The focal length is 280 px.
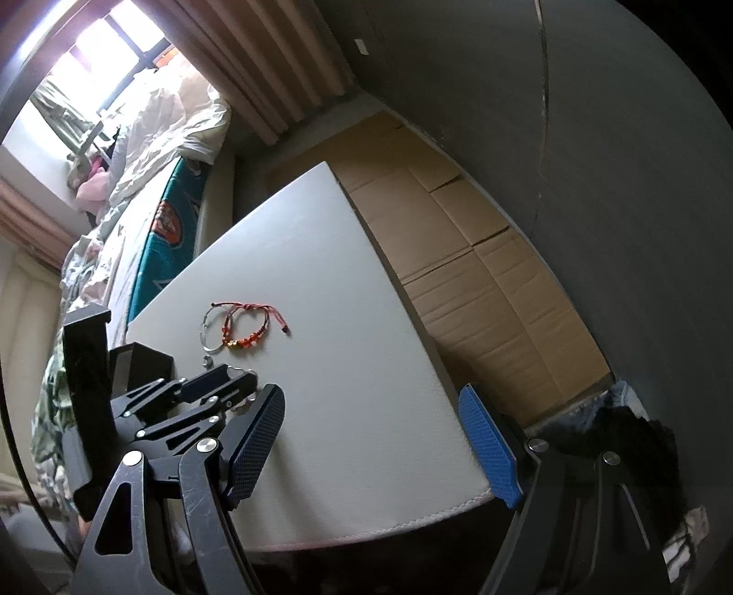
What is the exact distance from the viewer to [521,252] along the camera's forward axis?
62.6 cm

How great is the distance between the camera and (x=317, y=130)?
1.24m

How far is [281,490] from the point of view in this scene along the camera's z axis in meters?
0.17

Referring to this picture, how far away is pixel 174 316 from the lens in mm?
312

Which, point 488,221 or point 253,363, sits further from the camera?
point 488,221

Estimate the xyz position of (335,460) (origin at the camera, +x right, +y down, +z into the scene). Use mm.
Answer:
(-23, 97, 171)

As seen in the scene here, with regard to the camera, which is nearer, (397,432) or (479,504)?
(479,504)

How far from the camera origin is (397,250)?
763 mm

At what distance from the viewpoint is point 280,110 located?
1171mm

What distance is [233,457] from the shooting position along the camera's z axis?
6.6cm

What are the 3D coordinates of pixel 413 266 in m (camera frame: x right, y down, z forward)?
(0.114, -0.128, 0.724)

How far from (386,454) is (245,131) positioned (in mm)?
1676

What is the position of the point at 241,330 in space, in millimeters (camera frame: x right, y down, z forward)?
(-123, 15, 251)

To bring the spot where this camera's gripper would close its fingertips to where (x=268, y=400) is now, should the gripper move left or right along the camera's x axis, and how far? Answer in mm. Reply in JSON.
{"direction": "left", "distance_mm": 38}

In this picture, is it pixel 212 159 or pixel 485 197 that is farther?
pixel 212 159

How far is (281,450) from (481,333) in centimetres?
51.9

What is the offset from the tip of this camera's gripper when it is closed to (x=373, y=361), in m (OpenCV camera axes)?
(0.001, -0.006, 0.058)

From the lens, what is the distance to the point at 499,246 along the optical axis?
656 mm

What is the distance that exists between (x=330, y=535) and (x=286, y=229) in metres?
0.28

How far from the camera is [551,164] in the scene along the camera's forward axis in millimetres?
378

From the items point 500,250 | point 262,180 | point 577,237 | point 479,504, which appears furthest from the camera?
point 262,180

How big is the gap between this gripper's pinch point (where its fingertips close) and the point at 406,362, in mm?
53

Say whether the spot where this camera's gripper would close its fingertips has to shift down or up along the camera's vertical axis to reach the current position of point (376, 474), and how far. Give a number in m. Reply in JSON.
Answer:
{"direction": "down", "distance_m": 0.063}

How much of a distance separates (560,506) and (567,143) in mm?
492

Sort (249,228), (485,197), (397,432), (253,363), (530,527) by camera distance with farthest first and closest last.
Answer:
1. (485,197)
2. (249,228)
3. (253,363)
4. (397,432)
5. (530,527)

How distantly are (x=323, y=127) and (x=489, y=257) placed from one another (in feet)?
3.78

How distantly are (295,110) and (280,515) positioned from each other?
66.28 inches
